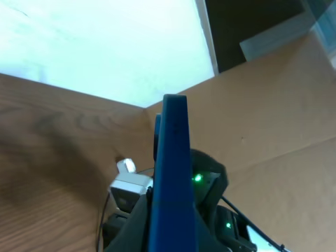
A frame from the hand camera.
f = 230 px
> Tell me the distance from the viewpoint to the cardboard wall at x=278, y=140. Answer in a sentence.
The cardboard wall at x=278, y=140 is at a depth of 91 cm.
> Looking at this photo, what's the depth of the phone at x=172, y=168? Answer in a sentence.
Seen from the camera, the phone at x=172, y=168 lies at a depth of 8 cm.
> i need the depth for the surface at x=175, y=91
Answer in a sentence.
From the lens, the surface at x=175, y=91 is about 102 cm away.
